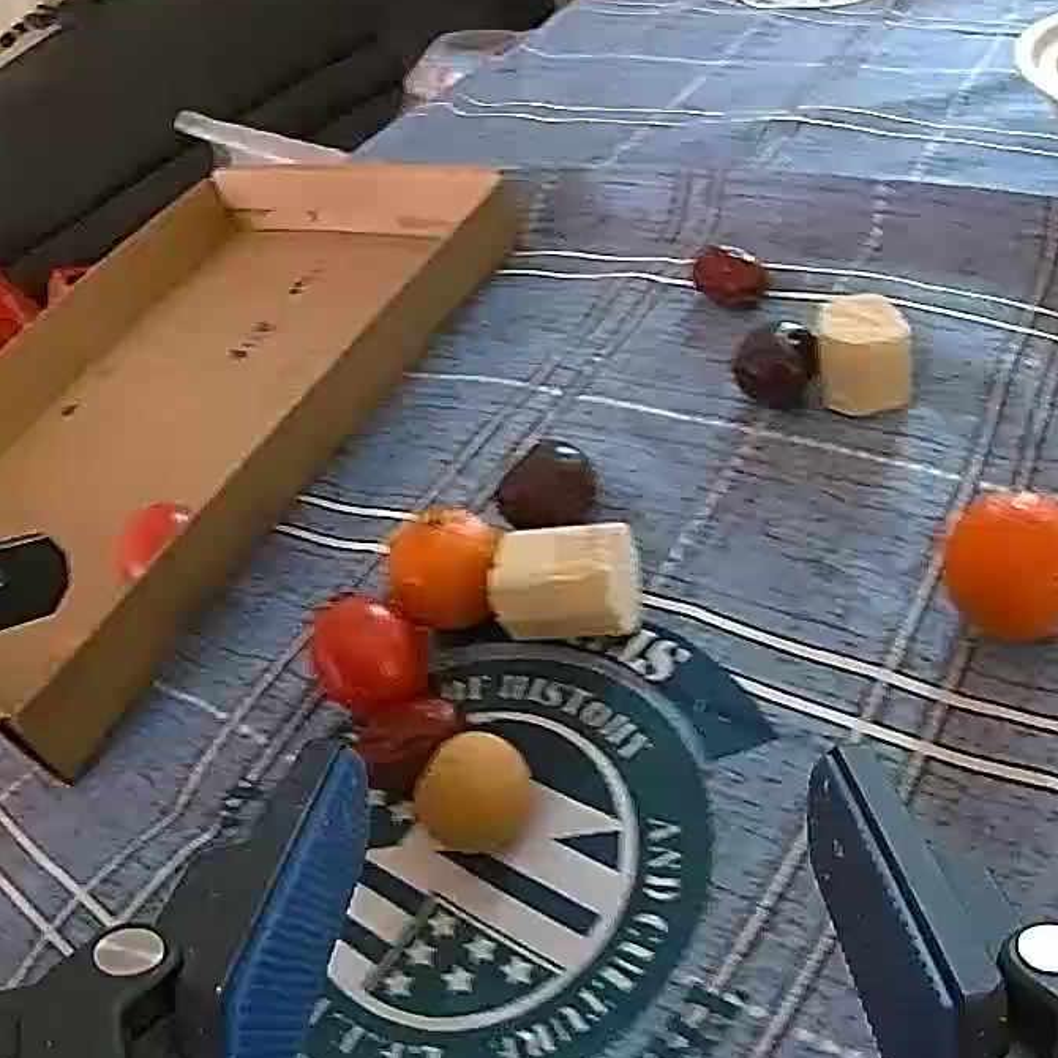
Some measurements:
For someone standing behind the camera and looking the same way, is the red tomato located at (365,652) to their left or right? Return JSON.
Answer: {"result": "left"}
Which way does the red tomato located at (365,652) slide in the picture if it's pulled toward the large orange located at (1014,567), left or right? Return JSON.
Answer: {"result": "right"}
